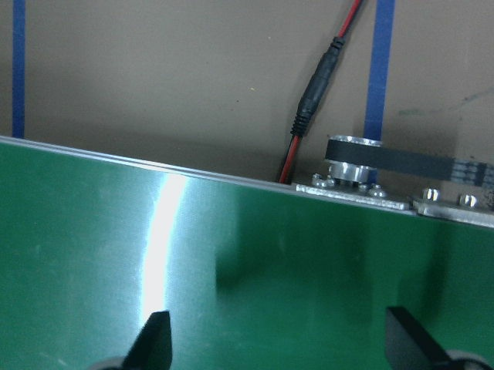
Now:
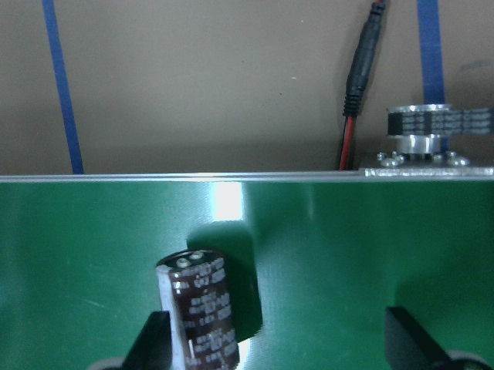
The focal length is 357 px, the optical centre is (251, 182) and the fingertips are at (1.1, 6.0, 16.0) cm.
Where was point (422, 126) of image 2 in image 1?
[355, 156]
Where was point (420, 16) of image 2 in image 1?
[373, 59]
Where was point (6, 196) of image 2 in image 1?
out of view
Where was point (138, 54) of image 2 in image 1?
[105, 31]
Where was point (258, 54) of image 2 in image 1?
[223, 59]
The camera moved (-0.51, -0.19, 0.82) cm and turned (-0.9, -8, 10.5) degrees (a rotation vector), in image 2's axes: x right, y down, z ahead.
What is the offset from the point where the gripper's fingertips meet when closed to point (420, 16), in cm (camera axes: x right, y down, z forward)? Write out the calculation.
In image 1: (373, 59)
Lens distortion: small, but the shift is too small to rely on once the turn is undone
Estimated depth ≈ 18.7 cm
Right of the camera = (x − centre x) × depth ÷ focal length = (420 − 251) × 18.7 ÷ 357 = 8.9 cm
Down from the camera = (y − centre y) × depth ÷ focal length = (16 − 182) × 18.7 ÷ 357 = -8.7 cm
From the fingertips = (right, down, depth) − fingertips = (8.9, -8.7, 18.7) − (1.1, 6.0, 16.0) = (7.8, -14.7, 2.7) cm
If I closed now, would that point be between the fingertips? no
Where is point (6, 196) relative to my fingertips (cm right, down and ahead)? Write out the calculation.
In image 1: out of view, so can't triangulate
Estimated depth ≈ 21.0 cm
Right of the camera = (x − centre x) × depth ÷ focal length = (6 − 251) × 21.0 ÷ 357 = -14.4 cm
Down from the camera = (y − centre y) × depth ÷ focal length = (196 − 182) × 21.0 ÷ 357 = 0.8 cm
From the fingertips = (right, down, depth) − fingertips = (-14.4, 0.8, 21.0) − (1.1, 6.0, 16.0) = (-15.5, -5.2, 5.0) cm
If I closed now, would that point be between the fingertips? no
